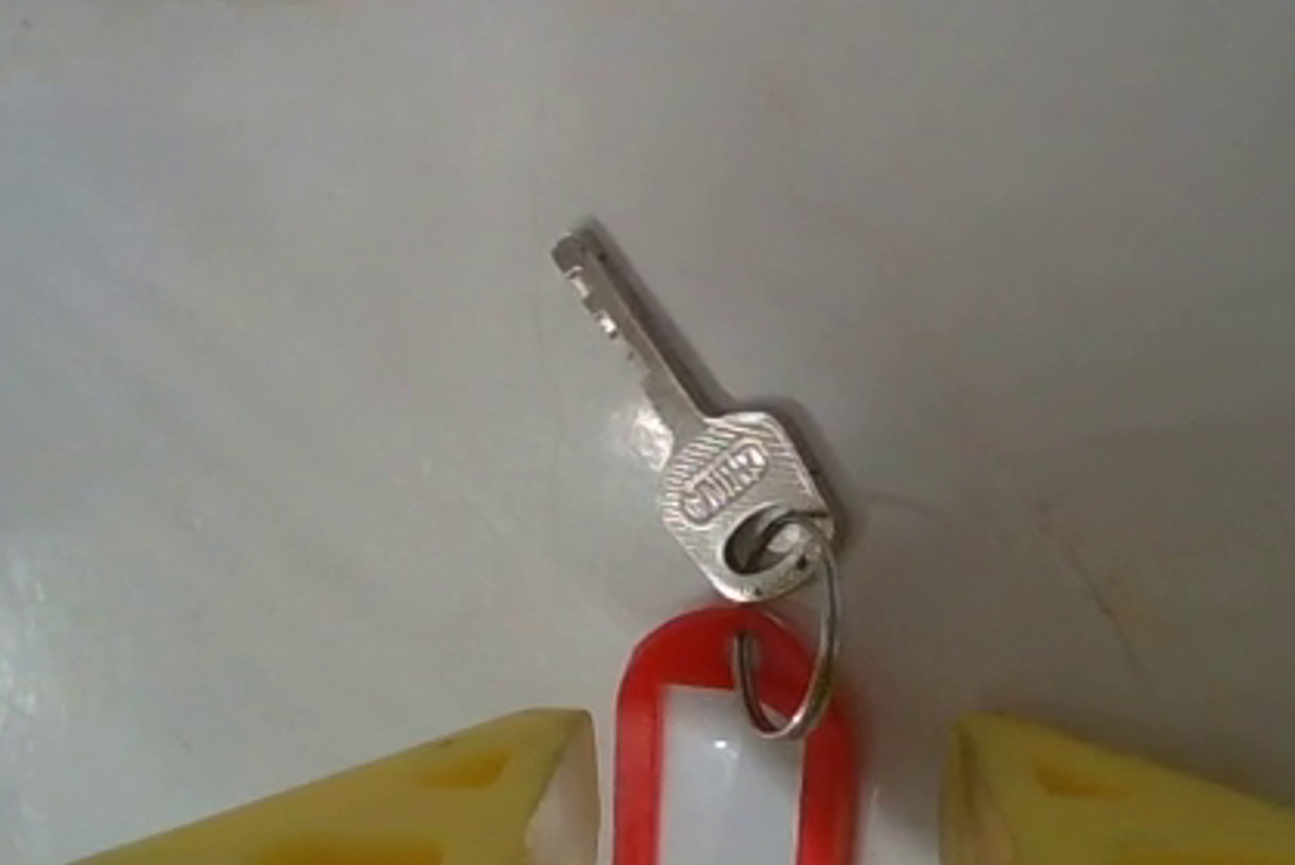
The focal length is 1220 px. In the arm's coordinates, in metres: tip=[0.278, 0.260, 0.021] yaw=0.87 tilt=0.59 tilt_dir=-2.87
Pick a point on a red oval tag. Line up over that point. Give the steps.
Red oval tag: at (735, 844)
Where the gripper would land: (808, 732)
Error right in the image ≈ -0.007 m
Error up in the image ≈ -0.011 m
Image right, in the arm's axes = (cos(yaw), sin(yaw)) = (cos(0.87), sin(0.87)) = (0.645, 0.764)
Image up, in the arm's axes = (-sin(yaw), cos(yaw)) = (-0.764, 0.645)
Move = error right * image right + error up * image up = -0.007 * (0.645, 0.764) + (-0.011) * (-0.764, 0.645) = (0.004, -0.012) m
Target = tip + move = (0.278, 0.260) + (0.004, -0.012) = (0.282, 0.248) m
Distance to move = sqrt(0.004^2 + (-0.012)^2) = 0.013 m
Lined up before moving (within 0.02 m)? 0.013 < 0.02, so yes
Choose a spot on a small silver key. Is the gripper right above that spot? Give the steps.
Small silver key: at (689, 420)
Where the gripper would land: (808, 732)
Error right in the image ≈ -0.013 m
Error up in the image ≈ 0.025 m
Image right, in the arm's axes = (cos(yaw), sin(yaw)) = (cos(0.87), sin(0.87)) = (0.645, 0.764)
Image up, in the arm's axes = (-sin(yaw), cos(yaw)) = (-0.764, 0.645)
Move = error right * image right + error up * image up = -0.013 * (0.645, 0.764) + 0.025 * (-0.764, 0.645) = (-0.027, 0.006) m
Target = tip + move = (0.278, 0.260) + (-0.027, 0.006) = (0.251, 0.266) m
Distance to move = sqrt((-0.027)^2 + 0.006^2) = 0.028 m
Lined up (within 0.02 m)? 0.028 >= 0.02, so no
